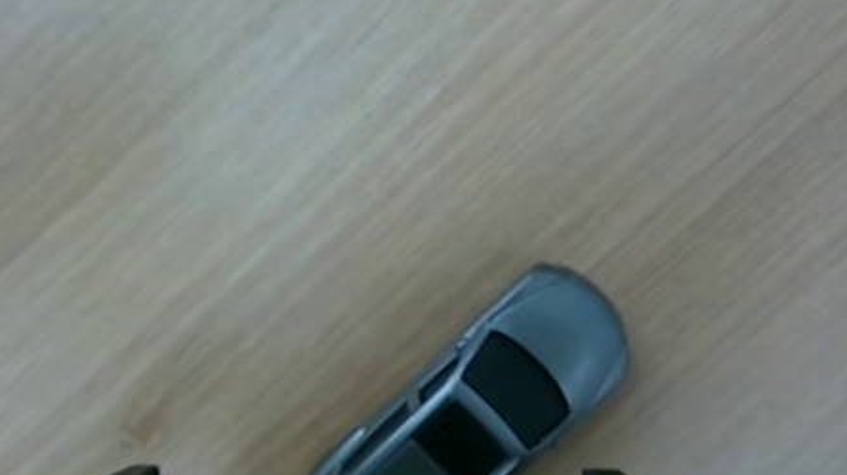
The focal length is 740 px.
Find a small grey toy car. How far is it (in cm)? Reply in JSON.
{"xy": [468, 418], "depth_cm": 12.3}
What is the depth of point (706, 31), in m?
0.14
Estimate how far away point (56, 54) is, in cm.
14.5
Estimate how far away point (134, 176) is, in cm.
14.5
